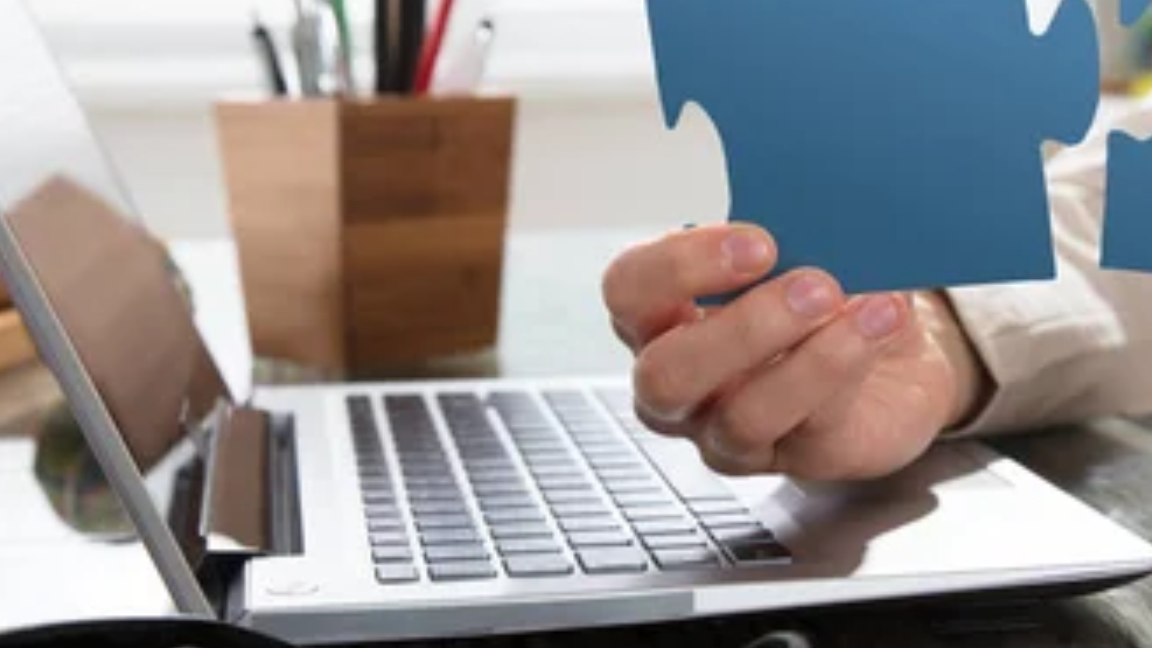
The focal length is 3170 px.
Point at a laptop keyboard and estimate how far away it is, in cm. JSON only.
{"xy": [540, 492], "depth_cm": 102.7}
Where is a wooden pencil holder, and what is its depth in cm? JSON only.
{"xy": [369, 225], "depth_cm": 138.9}
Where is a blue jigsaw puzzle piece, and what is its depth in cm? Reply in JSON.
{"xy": [873, 85], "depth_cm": 96.2}
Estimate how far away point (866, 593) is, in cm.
91.0
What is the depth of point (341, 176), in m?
1.371
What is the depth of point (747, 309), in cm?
97.9
